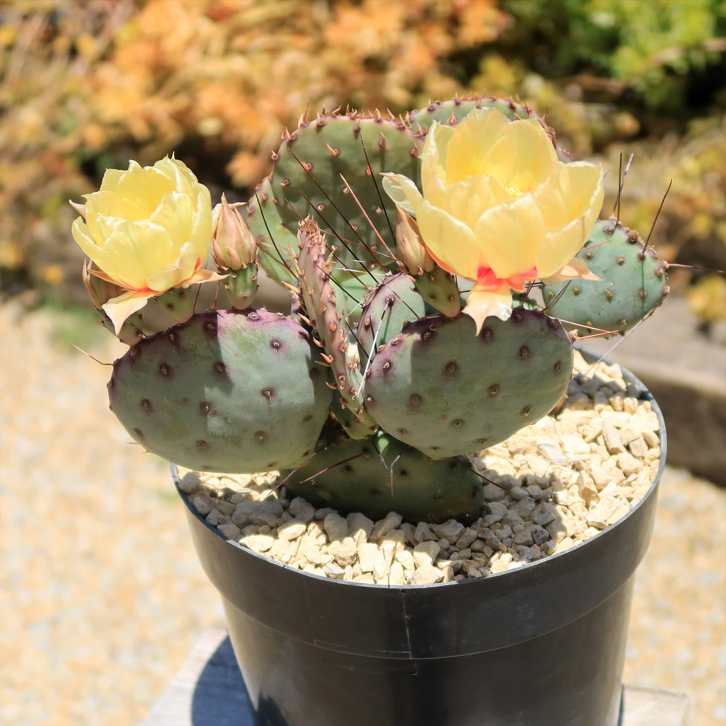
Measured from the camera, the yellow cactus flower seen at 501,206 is 14.0 in away.
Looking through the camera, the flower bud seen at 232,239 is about 16.3 in away.
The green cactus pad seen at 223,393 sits 16.5 in from the camera.
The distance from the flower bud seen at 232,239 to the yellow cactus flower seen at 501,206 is 3.9 in.
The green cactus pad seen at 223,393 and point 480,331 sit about 3.4 in from each other.
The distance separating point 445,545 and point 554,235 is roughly 5.6 in.
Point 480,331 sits 15.4 in from the camera.
